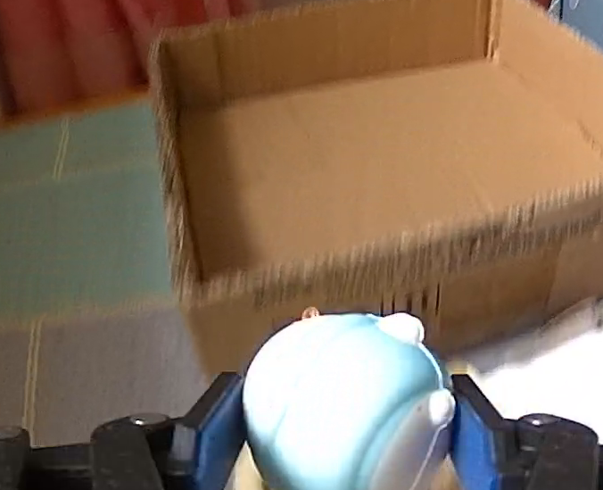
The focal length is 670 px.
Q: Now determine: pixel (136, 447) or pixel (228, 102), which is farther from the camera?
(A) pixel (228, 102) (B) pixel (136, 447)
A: A
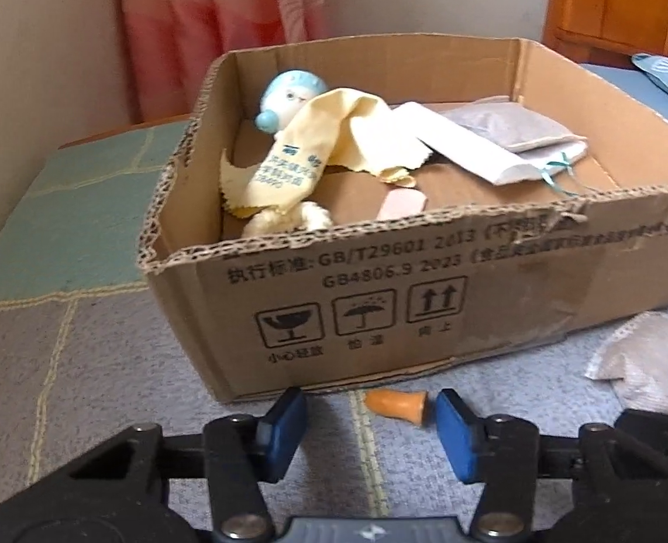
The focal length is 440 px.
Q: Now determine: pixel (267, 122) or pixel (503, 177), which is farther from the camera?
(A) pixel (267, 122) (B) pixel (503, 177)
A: A
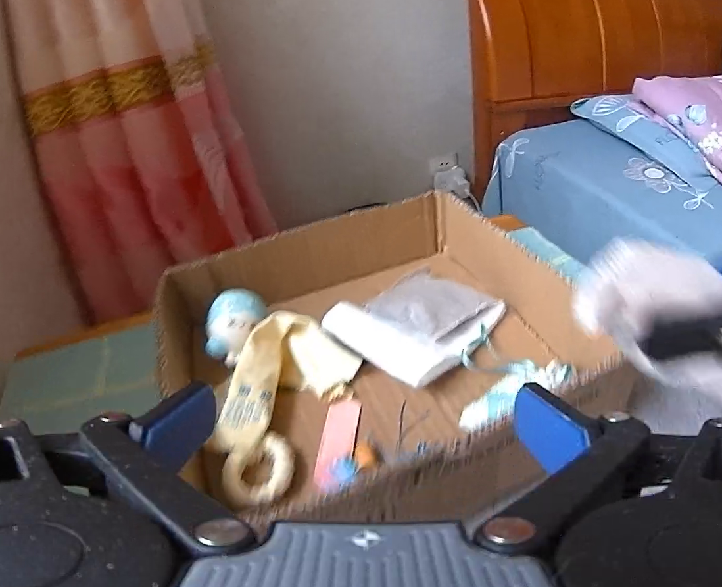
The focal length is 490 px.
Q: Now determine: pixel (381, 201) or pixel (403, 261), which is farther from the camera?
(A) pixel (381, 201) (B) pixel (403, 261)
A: A
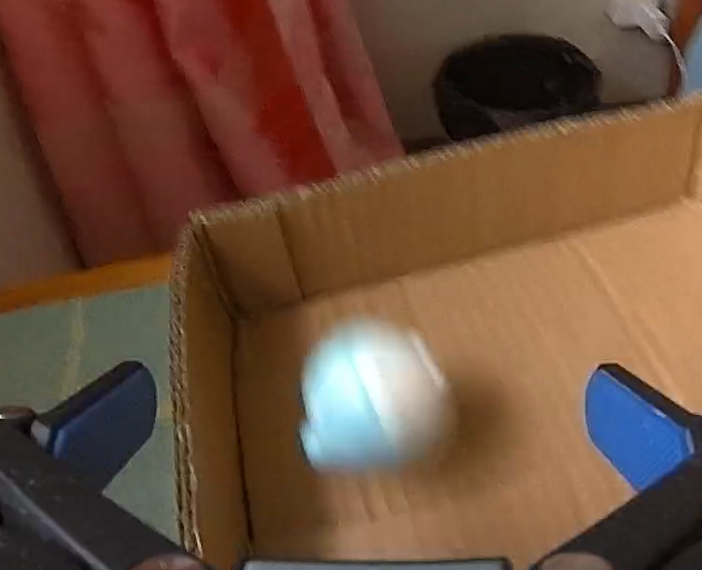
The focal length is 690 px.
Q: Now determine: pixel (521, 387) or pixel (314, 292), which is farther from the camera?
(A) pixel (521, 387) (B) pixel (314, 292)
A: B
